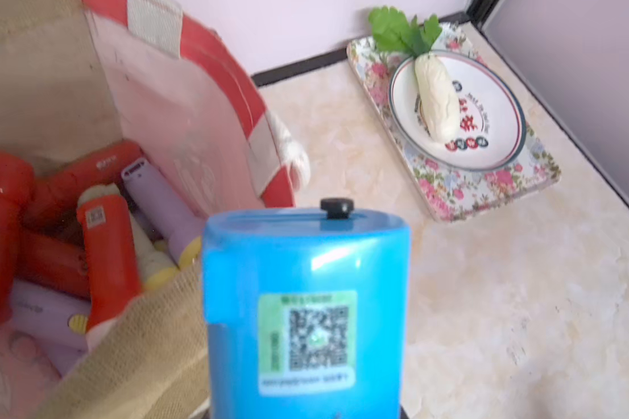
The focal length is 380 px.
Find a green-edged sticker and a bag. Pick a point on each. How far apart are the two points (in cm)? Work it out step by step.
Green-edged sticker: at (304, 324), depth ≈ 6.2 cm
Bag: at (54, 66), depth ≈ 27.4 cm
Difference across the image ≈ 21.1 cm
Depth difference = 27.4 - 6.2 = 21.2 cm
Straight-line distance = √(difference across the image² + depth difference²) = √(21.1² + 21.2²) = 29.9 cm
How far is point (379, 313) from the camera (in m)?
0.066
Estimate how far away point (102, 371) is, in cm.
15.1
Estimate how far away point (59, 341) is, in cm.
31.0
